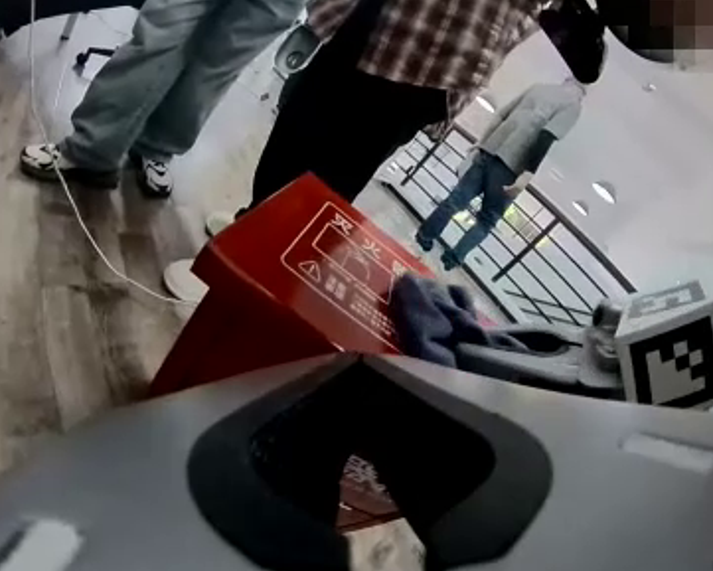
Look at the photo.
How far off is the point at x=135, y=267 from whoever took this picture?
The point at x=135, y=267 sits about 26.1 inches away.

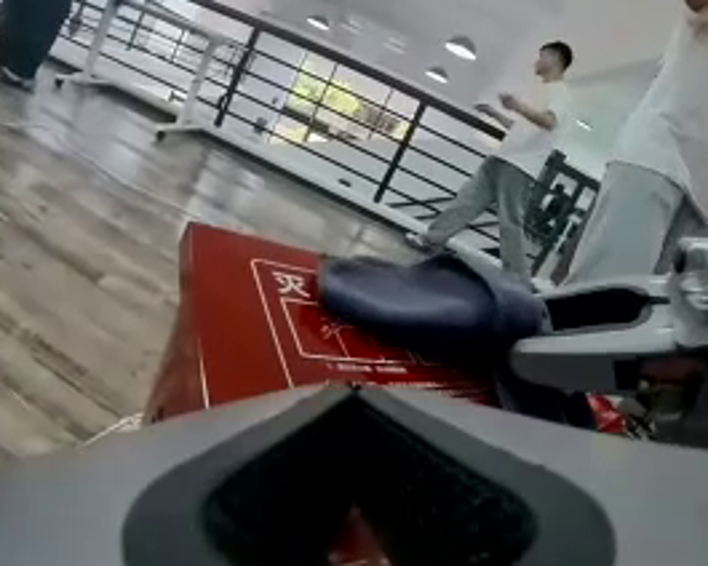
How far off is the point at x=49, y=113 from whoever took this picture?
The point at x=49, y=113 sits about 67.9 inches away.

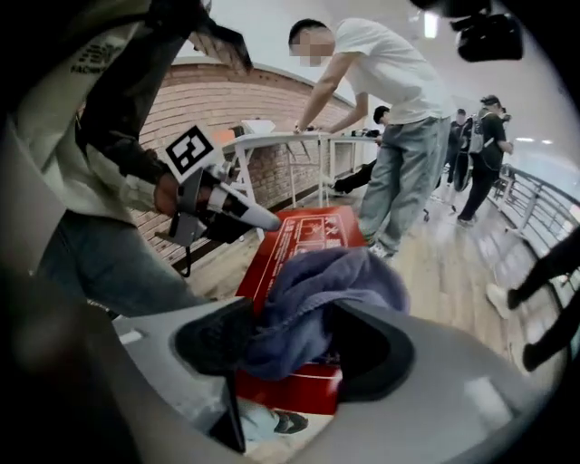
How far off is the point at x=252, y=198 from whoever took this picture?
The point at x=252, y=198 sits about 28.1 inches away.

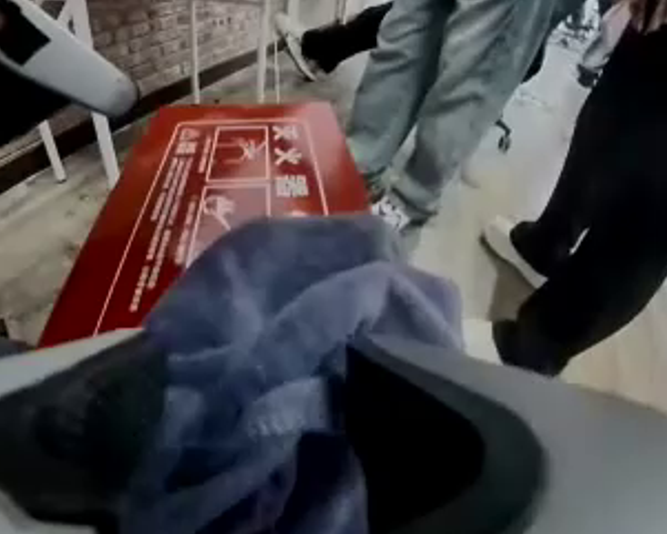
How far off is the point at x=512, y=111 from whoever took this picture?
The point at x=512, y=111 sits about 75.2 inches away.

